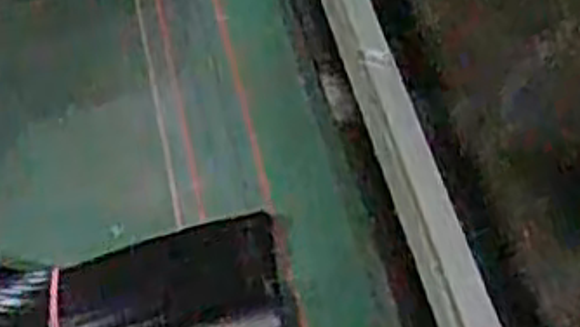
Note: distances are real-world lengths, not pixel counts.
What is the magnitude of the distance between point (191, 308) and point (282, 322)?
56mm

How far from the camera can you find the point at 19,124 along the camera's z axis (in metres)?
0.699

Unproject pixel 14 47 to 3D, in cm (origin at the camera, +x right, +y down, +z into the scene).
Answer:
(-17.4, -7.3, 65.3)

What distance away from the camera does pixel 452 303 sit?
0.663 m

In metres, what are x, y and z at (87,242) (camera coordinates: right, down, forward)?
(-0.152, 0.060, 0.775)

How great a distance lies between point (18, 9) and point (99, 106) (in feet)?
0.363

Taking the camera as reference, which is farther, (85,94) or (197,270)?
(85,94)

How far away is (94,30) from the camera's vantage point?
2.186ft

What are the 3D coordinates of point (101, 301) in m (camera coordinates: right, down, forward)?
(-0.108, 0.079, 0.588)

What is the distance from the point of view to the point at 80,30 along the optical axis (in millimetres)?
659

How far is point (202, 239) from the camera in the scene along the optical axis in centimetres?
61.9

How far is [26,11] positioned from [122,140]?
0.141 meters

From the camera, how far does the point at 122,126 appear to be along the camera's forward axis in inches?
28.85

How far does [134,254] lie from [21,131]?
152mm

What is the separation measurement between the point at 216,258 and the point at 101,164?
0.170 metres

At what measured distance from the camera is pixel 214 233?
2.040 feet

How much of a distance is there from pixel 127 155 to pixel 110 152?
1.3cm

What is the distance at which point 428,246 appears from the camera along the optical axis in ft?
2.209

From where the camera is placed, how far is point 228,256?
0.617 meters

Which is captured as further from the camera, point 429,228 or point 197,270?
point 429,228
